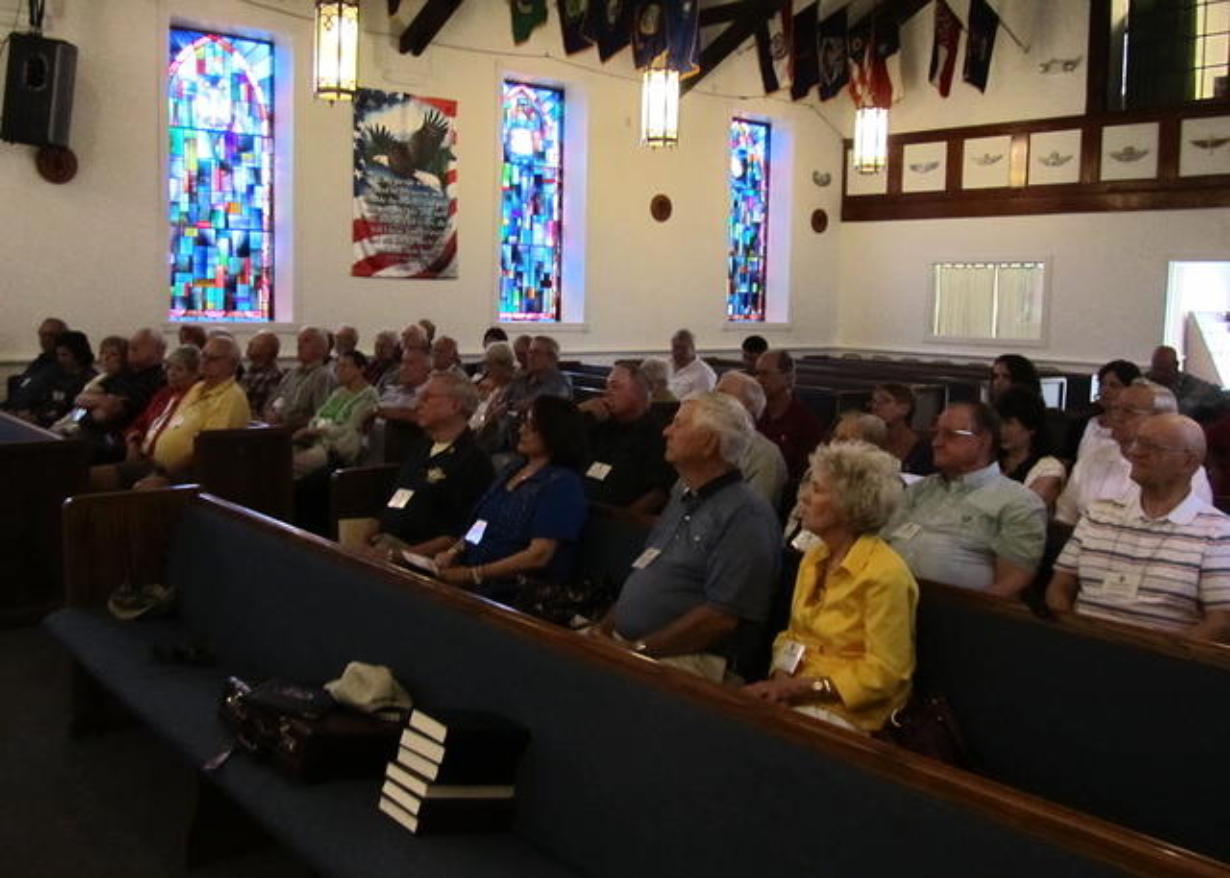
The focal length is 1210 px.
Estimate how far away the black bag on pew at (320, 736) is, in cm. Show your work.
Edge pixels: (221, 698), (387, 761)
Physical span ≈ 38.0 cm
Span in pixels = √((387 − 221)² + (761 − 698)²) = 178 px
Depth = focal length × physical span ÷ span in pixels = 1210 × 38.0 ÷ 178 = 258.3 cm
